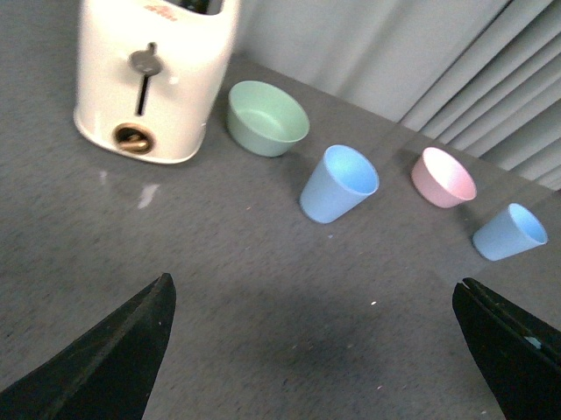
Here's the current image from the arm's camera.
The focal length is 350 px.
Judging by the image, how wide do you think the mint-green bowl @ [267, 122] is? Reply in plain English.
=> Around 11.0 cm across.
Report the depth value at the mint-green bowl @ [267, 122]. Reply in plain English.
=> About 52.4 cm from the camera.
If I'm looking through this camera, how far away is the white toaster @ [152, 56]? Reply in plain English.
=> It's 26.5 cm away.
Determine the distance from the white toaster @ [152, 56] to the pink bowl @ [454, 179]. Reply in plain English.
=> Close to 57.8 cm.
